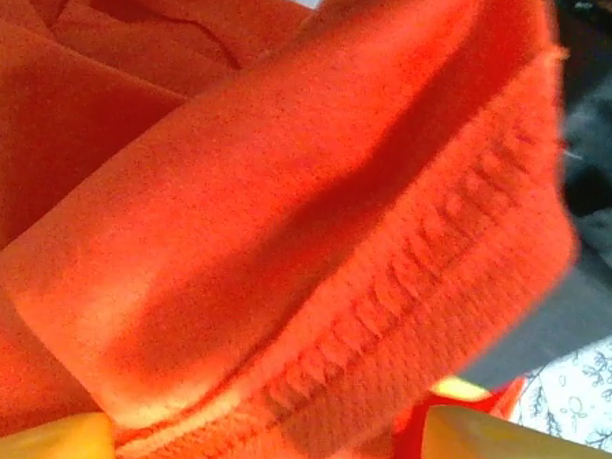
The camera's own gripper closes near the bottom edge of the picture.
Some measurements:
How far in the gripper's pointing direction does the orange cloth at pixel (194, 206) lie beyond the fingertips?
about 6 mm

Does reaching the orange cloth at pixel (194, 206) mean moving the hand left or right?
left

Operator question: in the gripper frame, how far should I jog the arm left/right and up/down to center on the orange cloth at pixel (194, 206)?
12 mm left, 41 mm up

